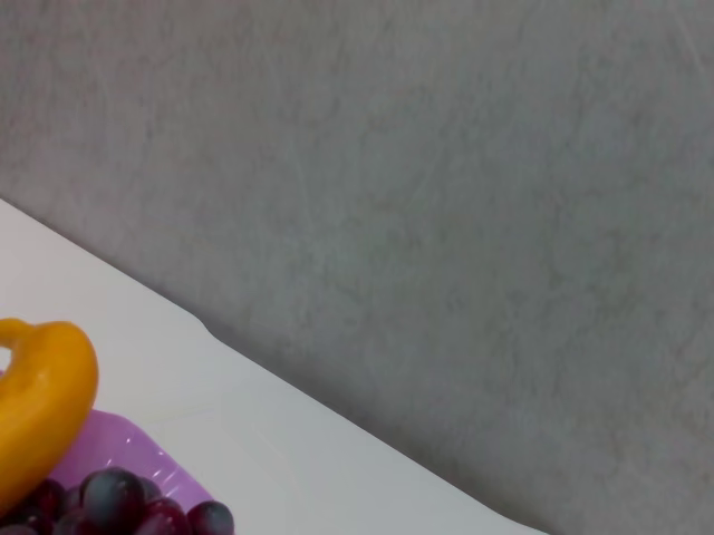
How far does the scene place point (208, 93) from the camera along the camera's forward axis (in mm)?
730

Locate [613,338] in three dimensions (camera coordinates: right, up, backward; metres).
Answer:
(0.198, -0.055, -0.541)

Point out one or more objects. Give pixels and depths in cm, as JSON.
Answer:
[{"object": "plate", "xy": [146, 461], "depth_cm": 30.6}, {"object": "grape", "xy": [113, 503], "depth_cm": 21.0}, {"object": "banana", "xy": [39, 402], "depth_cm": 24.3}]

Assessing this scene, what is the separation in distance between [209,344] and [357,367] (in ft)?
0.471

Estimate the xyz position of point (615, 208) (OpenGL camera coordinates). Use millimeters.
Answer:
(200, 48, -543)

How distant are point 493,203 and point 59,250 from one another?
0.475 metres

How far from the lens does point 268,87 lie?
27.37 inches

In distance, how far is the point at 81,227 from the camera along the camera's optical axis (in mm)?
815

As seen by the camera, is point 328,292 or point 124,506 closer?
point 124,506

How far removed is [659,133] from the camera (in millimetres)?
530

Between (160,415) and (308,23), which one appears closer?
(160,415)

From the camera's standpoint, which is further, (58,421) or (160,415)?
(160,415)

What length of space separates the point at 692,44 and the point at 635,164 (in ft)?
0.324

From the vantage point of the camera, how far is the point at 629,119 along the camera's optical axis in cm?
54.0

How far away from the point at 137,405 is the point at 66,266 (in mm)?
286

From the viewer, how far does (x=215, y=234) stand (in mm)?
725

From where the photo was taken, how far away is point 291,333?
0.680 m

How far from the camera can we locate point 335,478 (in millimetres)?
500
